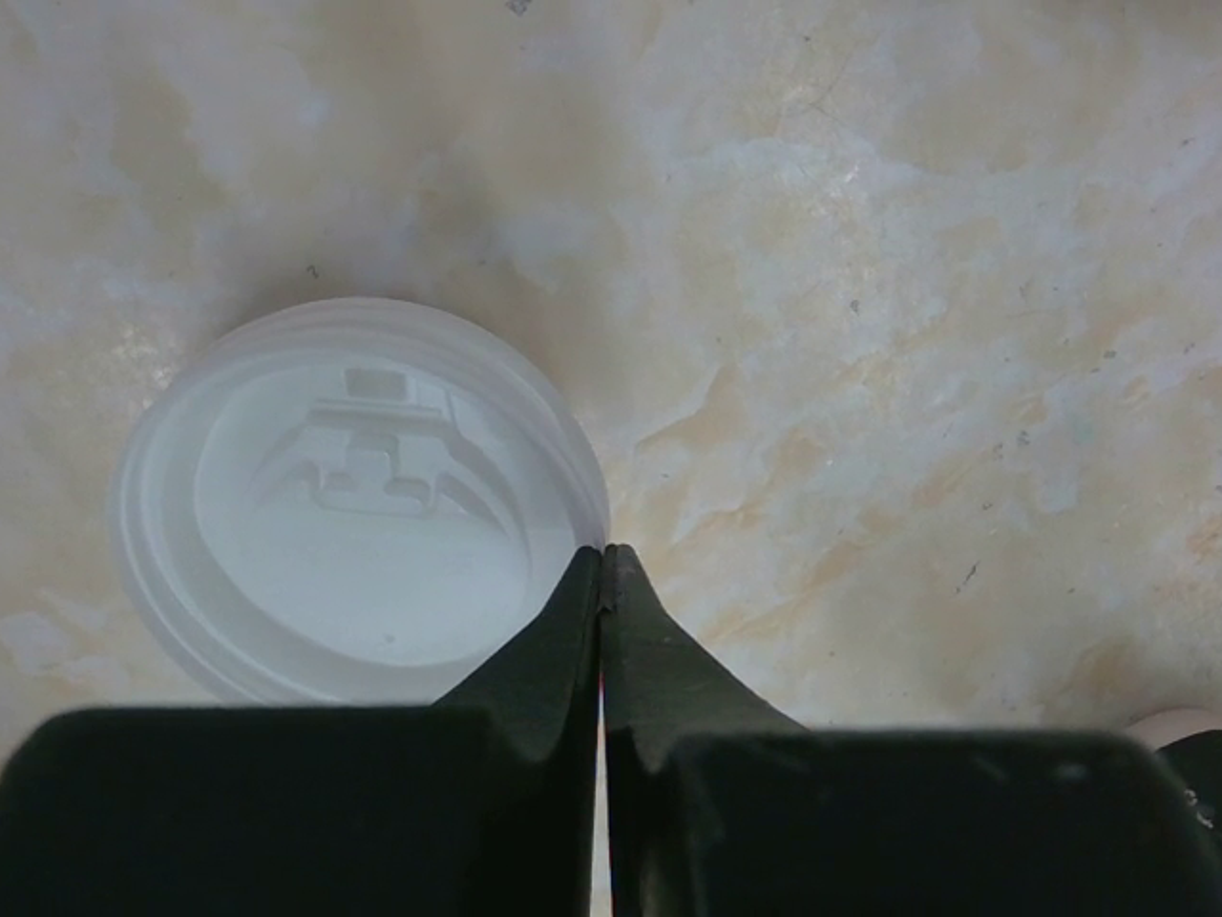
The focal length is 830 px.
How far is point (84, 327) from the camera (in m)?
0.16
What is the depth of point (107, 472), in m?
0.17
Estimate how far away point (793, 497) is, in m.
0.20
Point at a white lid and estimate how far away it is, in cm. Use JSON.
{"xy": [356, 507], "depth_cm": 16.4}
